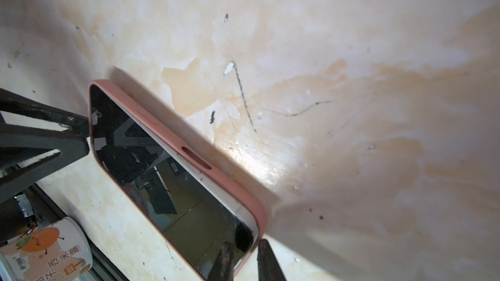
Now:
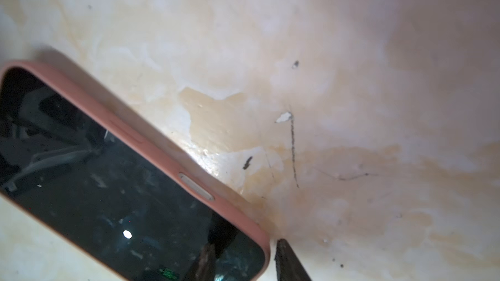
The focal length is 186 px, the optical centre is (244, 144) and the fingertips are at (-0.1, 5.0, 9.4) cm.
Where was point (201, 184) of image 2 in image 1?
[188, 146]
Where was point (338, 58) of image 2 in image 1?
out of view
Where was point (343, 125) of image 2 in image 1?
[279, 57]
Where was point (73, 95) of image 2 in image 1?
[118, 96]
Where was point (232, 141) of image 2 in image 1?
[198, 101]
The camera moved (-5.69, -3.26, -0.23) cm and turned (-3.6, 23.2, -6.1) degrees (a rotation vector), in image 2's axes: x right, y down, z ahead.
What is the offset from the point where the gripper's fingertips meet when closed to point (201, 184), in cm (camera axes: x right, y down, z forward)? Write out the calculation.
Match in image 1: (188, 146)
Lens distortion: small
Without the rotation = (188, 146) rotated by (3.6, -23.2, 6.1) degrees = (89, 121)
Disparity in x = 89 - 201 = -112 px
Pixels from centre = 89 - 244 = -155 px
Depth = (focal length · move right - pixels from centre · move ahead) / disparity = (186 · (-5.69) - (-155) · (-0.23)) / (-112) = (-1058.34 - 35.65) / (-112) = -1093.99 / (-112) = 9.8 cm
Right of the camera = (x - centre x) · depth / focal length = (201 - 244) · 9.8 / 186 = -2.3 cm
Down from the camera = (y - centre y) · depth / focal length = (184 - 144) · 9.8 / 186 = 2.1 cm
From the fingertips = (right, down, depth) - fingertips = (-2.3, 2.1, 9.8) - (-0.1, 5.0, 9.4) = (-2.2, -2.9, 0.4) cm
Between the fingers? no
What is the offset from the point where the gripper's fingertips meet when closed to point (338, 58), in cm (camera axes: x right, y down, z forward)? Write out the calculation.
Match in image 1: out of view, so can't triangulate
Depth by eye ≈ 7.5 cm
Right of the camera ≈ 3.8 cm
Down from the camera ≈ -3.2 cm
From the fingertips = (right, down, depth) - fingertips = (3.8, -3.2, 7.5) - (-0.1, 5.0, 9.4) = (3.9, -8.2, -1.9) cm
Between the fingers? no
